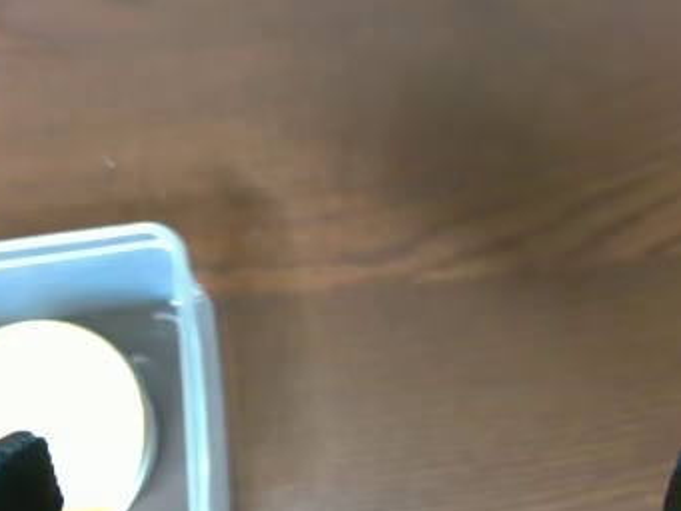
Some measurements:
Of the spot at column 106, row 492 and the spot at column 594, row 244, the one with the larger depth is the spot at column 594, row 244.
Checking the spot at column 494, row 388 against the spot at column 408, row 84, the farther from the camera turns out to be the spot at column 408, row 84.
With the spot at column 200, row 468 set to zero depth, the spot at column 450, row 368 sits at nine centimetres.
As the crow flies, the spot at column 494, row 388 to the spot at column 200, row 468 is eighteen centimetres.
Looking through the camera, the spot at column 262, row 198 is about forty-three centimetres away.
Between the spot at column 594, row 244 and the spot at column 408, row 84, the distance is sixteen centimetres.
